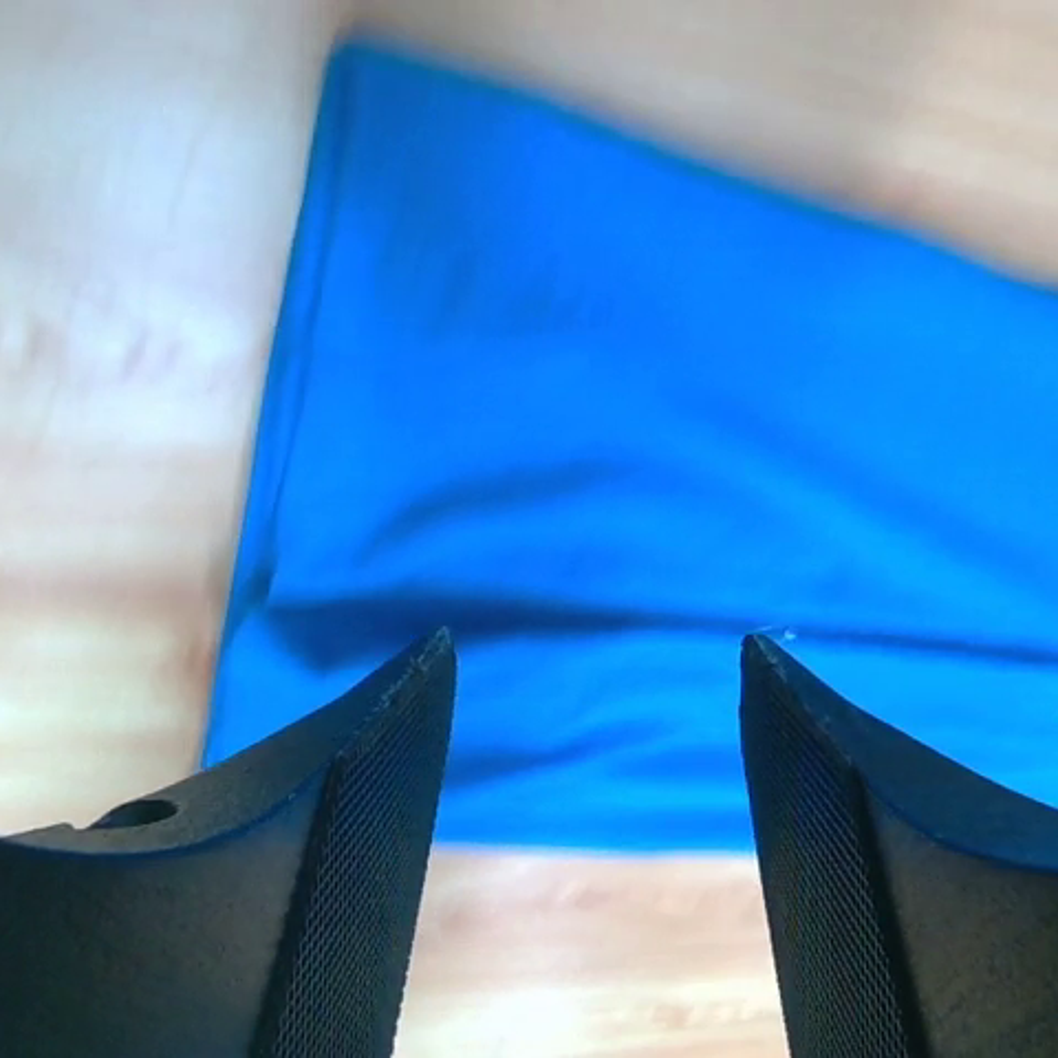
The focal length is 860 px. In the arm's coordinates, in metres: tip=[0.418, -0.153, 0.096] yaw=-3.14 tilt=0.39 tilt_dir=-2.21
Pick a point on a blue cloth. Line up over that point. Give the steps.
Blue cloth: pixel (618, 408)
Where the gripper would land: (520, 451)
Error right in the image ≈ 0.025 m
Error up in the image ≈ 0.010 m
Image right, in the arm's axes = (cos(yaw), sin(yaw)) = (cos(-3.14), sin(-3.14)) = (-1.000, -0.002)
Image up, in the arm's axes = (-sin(yaw), cos(yaw)) = (0.002, -1.000)
Move = error right × image right + error up × image up = 0.025 × (-1.000, -0.002) + 0.010 × (0.002, -1.000) = (-0.025, -0.010) m
New position = tip + move = (0.418, -0.153) + (-0.025, -0.010) = (0.393, -0.163) m
Length of the move = √((-0.025)² + (-0.010)²) = 0.027 m
Lined up before the move (within 0.02 m)? 0.027 ≥ 0.02, so no
